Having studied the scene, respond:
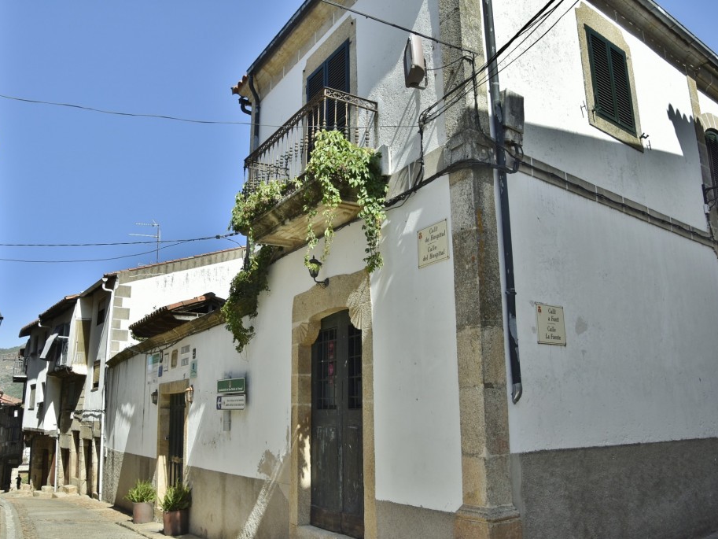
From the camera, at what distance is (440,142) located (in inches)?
227

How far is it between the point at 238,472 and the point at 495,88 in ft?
19.7

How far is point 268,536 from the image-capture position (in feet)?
24.9

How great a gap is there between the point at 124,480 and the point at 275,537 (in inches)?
320

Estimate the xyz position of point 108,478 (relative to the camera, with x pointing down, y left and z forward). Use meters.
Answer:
(5.27, 6.34, 15.63)

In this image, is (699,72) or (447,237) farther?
(699,72)

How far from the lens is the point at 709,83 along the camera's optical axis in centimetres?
923

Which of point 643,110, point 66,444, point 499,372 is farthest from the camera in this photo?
point 66,444

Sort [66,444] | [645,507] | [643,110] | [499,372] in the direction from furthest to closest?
1. [66,444]
2. [643,110]
3. [645,507]
4. [499,372]

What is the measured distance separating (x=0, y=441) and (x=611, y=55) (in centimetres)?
4952

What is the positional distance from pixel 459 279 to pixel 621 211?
2.58 metres

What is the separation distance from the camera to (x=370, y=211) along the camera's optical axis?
614 centimetres

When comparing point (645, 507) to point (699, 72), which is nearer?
point (645, 507)

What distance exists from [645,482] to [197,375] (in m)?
7.04

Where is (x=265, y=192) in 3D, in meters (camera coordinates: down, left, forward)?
(-0.92, 1.12, 7.43)

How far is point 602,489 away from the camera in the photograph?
220 inches

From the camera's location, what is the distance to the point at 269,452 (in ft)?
25.6

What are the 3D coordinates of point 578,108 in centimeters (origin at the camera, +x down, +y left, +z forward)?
(-171, -233, 668)

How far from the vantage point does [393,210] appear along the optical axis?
623 centimetres

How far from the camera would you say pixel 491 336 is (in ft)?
16.4

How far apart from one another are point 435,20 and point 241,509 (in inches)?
257

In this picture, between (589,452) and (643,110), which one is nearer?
(589,452)

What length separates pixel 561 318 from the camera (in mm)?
5625
